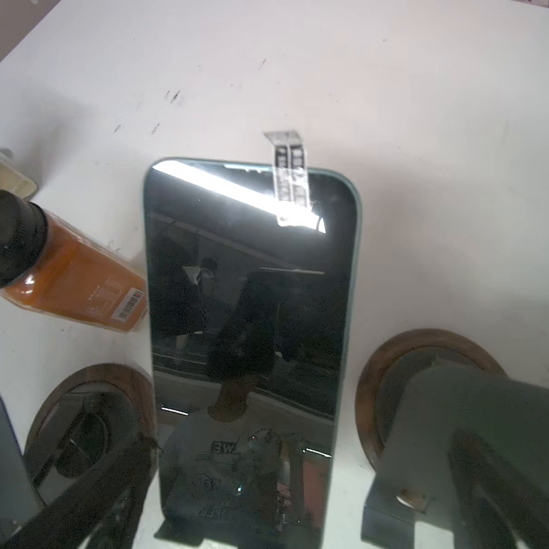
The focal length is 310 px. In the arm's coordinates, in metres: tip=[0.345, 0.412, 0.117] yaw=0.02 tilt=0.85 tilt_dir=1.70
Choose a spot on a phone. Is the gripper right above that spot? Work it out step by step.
Phone: at (245, 309)
Going straight down, the gripper lands at: (306, 439)
Error right in the image: about -0.017 m
Error up in the image: about 0.038 m
Image right, in the arm's axes = (cos(yaw), sin(yaw)) = (cos(0.02), sin(0.02)) = (1.000, 0.020)
Image up, in the arm's axes = (-sin(yaw), cos(yaw)) = (-0.020, 1.000)
Move = error right * image right + error up * image up = -0.017 * (1.000, 0.020) + 0.038 * (-0.020, 1.000) = (-0.018, 0.038) m
Goal = tip + move = (0.345, 0.412) + (-0.018, 0.038) = (0.327, 0.450) m
Length of the move = sqrt((-0.018)^2 + 0.038^2) = 0.042 m
Lined up (within 0.02 m)? 0.042 >= 0.02, so no
